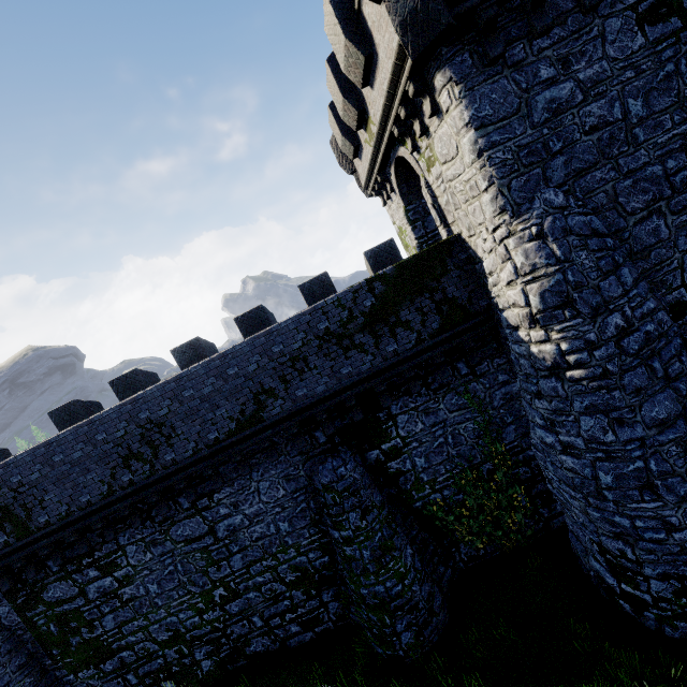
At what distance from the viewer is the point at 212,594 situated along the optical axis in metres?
11.7

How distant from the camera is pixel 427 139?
8.89m

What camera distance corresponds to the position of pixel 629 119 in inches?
274

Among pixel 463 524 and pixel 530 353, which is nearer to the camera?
pixel 530 353

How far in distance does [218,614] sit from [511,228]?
14.9m

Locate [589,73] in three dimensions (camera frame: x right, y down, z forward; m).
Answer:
(4.90, -5.37, 6.83)

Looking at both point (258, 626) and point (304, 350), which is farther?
point (258, 626)

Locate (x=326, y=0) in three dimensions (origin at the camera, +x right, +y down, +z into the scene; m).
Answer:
(-0.40, -8.24, 8.25)

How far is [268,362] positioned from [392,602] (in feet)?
25.4

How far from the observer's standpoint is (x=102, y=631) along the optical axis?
1185 centimetres

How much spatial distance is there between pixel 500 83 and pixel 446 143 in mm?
1533

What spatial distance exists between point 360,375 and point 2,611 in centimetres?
1464

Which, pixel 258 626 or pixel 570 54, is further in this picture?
pixel 258 626

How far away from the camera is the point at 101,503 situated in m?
10.6

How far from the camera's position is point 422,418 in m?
11.0

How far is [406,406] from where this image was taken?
10.9 metres

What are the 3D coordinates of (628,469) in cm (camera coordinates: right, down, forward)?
(588, 260, 709)

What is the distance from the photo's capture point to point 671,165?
7098mm

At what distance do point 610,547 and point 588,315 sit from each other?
5807 millimetres

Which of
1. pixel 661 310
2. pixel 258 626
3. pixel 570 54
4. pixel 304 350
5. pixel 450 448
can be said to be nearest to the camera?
pixel 570 54

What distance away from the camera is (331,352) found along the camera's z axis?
33.3ft

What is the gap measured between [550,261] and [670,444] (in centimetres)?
444

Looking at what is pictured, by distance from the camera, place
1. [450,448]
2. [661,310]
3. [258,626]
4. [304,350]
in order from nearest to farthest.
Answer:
[661,310], [304,350], [450,448], [258,626]
